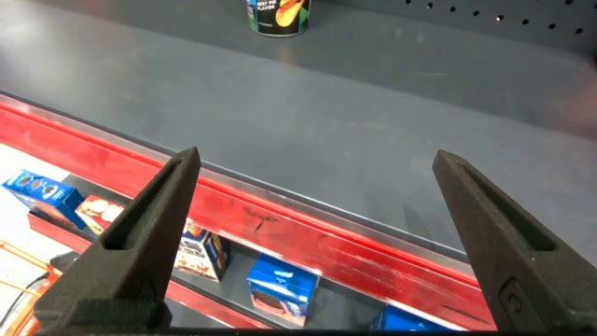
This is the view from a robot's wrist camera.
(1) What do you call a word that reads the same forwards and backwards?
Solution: A palindrome
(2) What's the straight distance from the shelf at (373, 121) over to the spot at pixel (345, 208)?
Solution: 8.2 cm
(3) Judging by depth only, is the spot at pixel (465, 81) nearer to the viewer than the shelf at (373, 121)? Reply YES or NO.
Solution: NO
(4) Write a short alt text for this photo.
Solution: Open gripper facing store-style shelves
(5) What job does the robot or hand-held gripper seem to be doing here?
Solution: Picking or stocking shelf items
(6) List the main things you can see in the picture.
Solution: Black gripper fingers, grey shelf, red shelf edge, can, small boxes
